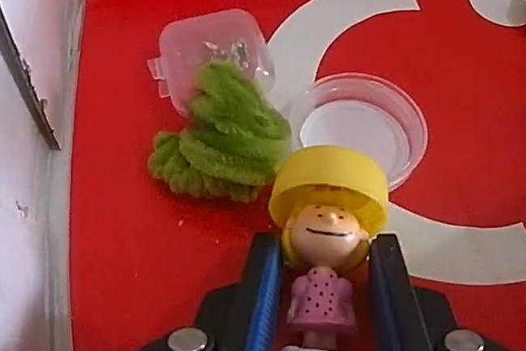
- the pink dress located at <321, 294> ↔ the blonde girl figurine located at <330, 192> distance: 2.5 centimeters.
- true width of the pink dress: 1.4 centimeters.
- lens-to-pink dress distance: 11.1 centimeters.
